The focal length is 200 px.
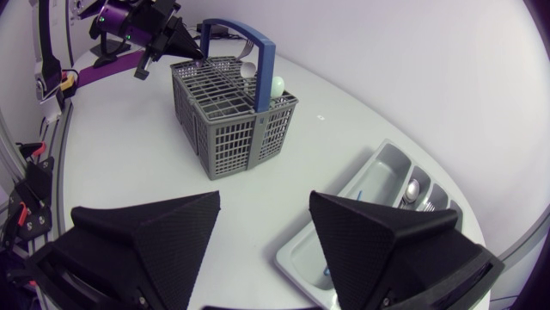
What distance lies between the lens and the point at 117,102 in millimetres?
406

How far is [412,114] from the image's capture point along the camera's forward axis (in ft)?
1.728

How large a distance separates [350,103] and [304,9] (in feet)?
1.494

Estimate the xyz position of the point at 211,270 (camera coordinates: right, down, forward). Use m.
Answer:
(-0.068, 0.154, 0.198)

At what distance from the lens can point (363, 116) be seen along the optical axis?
1.852ft

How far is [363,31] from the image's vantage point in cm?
54.3

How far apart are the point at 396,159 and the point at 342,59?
45.7cm

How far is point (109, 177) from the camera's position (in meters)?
0.253

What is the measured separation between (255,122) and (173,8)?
0.262 m

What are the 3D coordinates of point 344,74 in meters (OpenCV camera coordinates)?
(0.296, -0.272, 0.677)

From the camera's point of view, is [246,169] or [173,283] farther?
[246,169]

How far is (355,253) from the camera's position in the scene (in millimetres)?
61

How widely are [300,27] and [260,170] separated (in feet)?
2.283

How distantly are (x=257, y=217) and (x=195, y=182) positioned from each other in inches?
4.39

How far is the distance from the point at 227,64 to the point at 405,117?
591mm

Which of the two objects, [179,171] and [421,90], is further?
[421,90]

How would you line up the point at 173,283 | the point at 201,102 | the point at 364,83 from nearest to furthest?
the point at 173,283, the point at 201,102, the point at 364,83

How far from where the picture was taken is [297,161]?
0.367 m

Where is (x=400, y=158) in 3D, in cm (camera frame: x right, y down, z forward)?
(29.7, 2.9, 36.4)

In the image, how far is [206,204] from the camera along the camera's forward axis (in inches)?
3.73

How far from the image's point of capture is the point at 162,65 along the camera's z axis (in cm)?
61.3

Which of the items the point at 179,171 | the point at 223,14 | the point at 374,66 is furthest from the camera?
the point at 223,14
